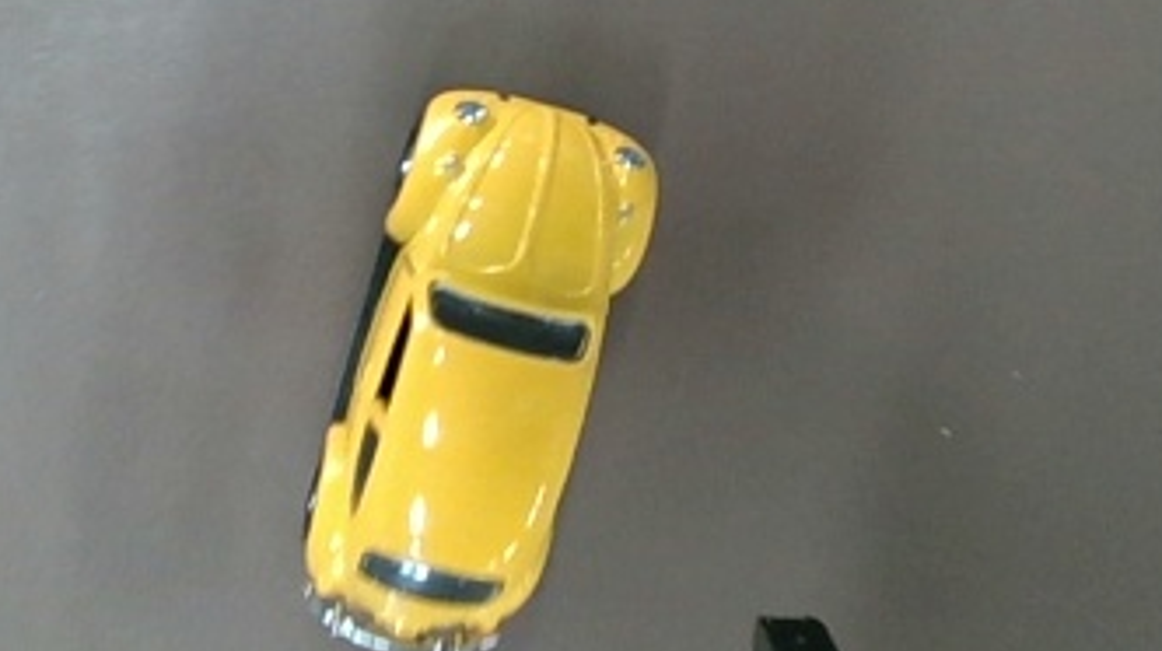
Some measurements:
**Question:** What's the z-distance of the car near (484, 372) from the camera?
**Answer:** ~8.7 in.

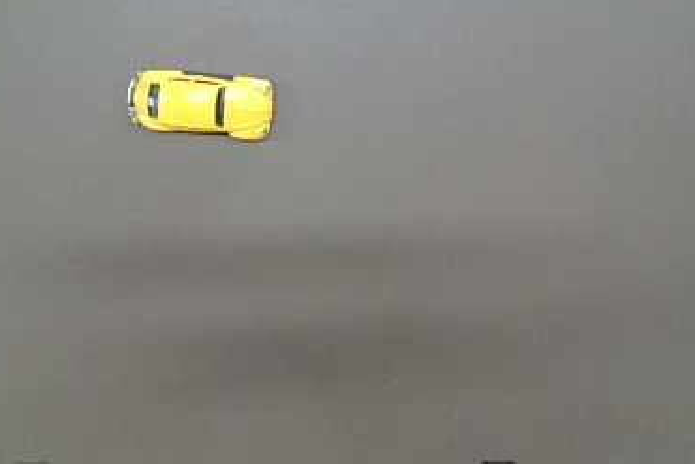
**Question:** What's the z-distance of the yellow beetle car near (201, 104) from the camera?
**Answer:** ~21.6 in.

